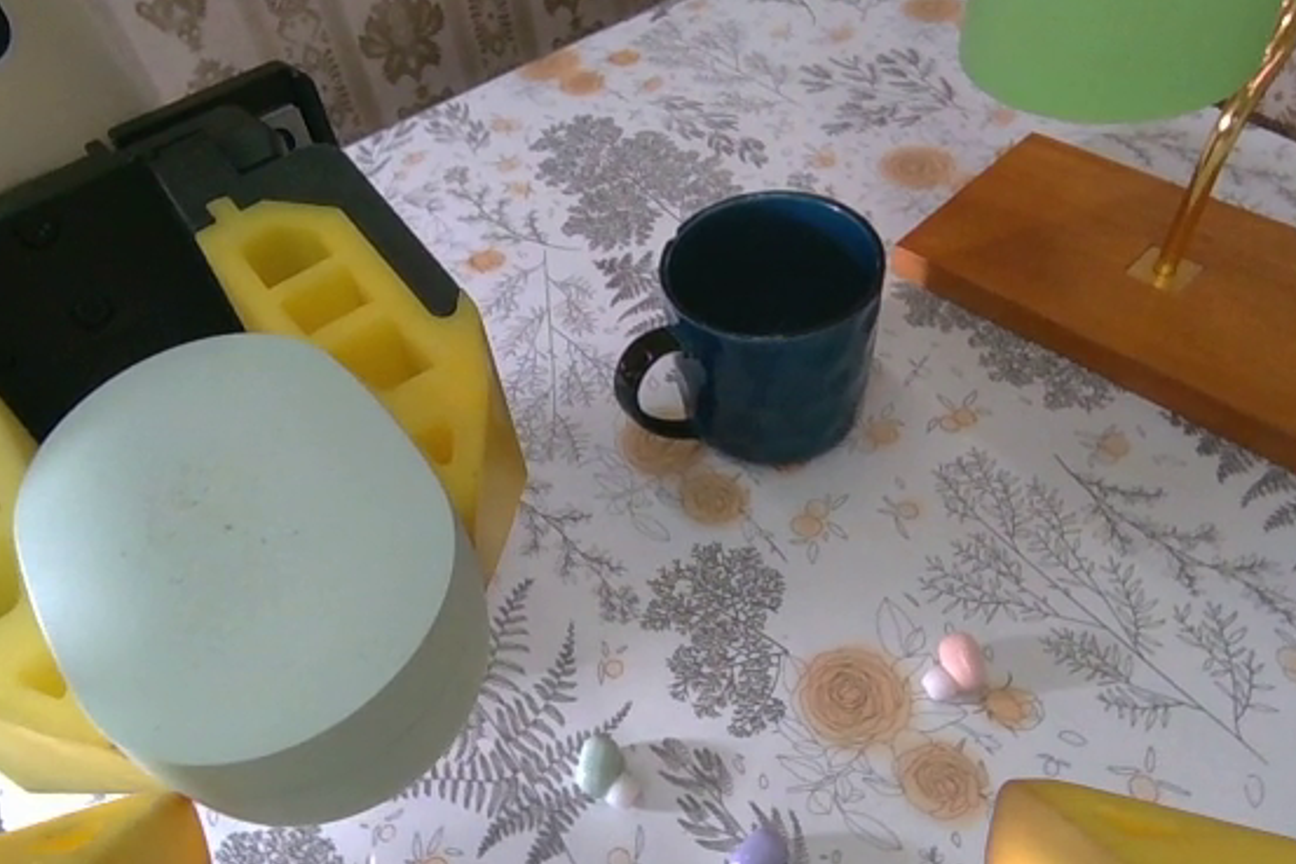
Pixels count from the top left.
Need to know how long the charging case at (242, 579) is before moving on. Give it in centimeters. It's about 5.7 centimeters long.
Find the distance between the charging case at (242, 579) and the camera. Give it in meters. That's 0.089 meters.
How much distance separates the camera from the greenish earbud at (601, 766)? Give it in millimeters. Roughly 329 millimeters.
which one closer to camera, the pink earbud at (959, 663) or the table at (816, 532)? The closer one is the pink earbud.
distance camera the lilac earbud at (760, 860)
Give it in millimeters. 300 millimeters.
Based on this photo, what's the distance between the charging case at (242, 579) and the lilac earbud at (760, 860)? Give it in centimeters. Best guess: 25.6 centimeters.
